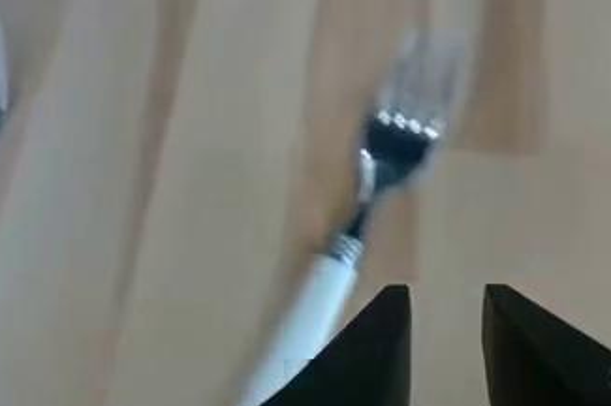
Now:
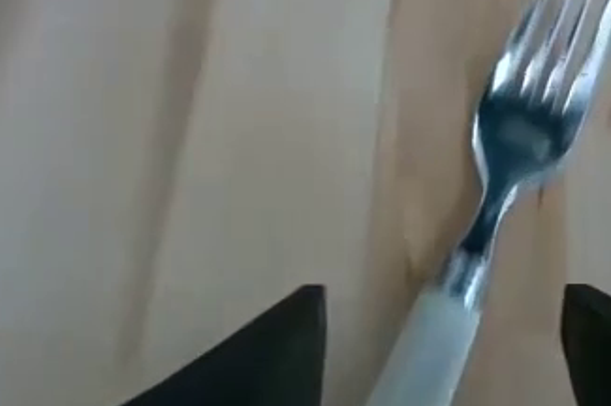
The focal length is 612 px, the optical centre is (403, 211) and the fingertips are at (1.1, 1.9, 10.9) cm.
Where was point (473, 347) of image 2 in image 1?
[351, 294]
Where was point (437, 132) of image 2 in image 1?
[334, 146]
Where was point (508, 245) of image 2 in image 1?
[378, 228]
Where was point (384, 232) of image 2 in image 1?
[294, 217]
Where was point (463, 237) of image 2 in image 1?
[349, 225]
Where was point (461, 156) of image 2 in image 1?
[350, 165]
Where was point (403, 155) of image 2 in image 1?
[309, 162]
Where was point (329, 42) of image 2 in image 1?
[261, 89]
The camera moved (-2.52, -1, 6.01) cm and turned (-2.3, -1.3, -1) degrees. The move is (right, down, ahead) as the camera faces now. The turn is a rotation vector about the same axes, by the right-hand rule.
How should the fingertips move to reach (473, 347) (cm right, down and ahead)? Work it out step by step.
Match in image 1: (351, 294)
Lens distortion: small
Without the rotation = (351, 294) rotated by (2.3, 1.3, 1) degrees = (364, 268)
Parallax in x = 364 - 473 = -109 px
Pixels from centre = 364 - 403 = -39 px
Depth = (focal length · move right - pixels from centre · move ahead) / parallax = (612 · (-2.52) - (-39) · 6.01) / (-109) = (-1542.24 - (-234.39)) / (-109) = -1307.85 / (-109) = 12.0 cm
Right of the camera = (x - centre x) · depth / focal length = (473 - 403) · 12.0 / 612 = 1.4 cm
Down from the camera = (y - centre y) · depth / focal length = (347 - 211) · 12.0 / 612 = 2.7 cm
Offset = (right, down, depth) - fingertips = (1.4, 2.7, 12.0) - (1.1, 1.9, 10.9) = (0.3, 0.8, 1.1) cm
Between the fingers? maybe
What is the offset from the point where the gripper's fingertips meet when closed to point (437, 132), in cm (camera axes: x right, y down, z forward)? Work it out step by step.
Match in image 1: (334, 146)
Lens distortion: small
Without the rotation = (334, 146) rotated by (2.3, 1.3, 1) degrees = (349, 120)
Parallax in x = 349 - 437 = -88 px
Pixels from centre = 349 - 403 = -54 px
Depth = (focal length · move right - pixels from centre · move ahead) / parallax = (612 · (-2.52) - (-54) · 6.01) / (-88) = (-1542.24 - (-324.54)) / (-88) = -1217.7 / (-88) = 13.8 cm
Right of the camera = (x - centre x) · depth / focal length = (437 - 403) · 13.8 / 612 = 0.8 cm
Down from the camera = (y - centre y) · depth / focal length = (132 - 211) · 13.8 / 612 = -1.8 cm
Offset = (right, down, depth) - fingertips = (0.8, -1.8, 13.8) - (1.1, 1.9, 10.9) = (-0.3, -3.7, 2.9) cm
Between the fingers? no
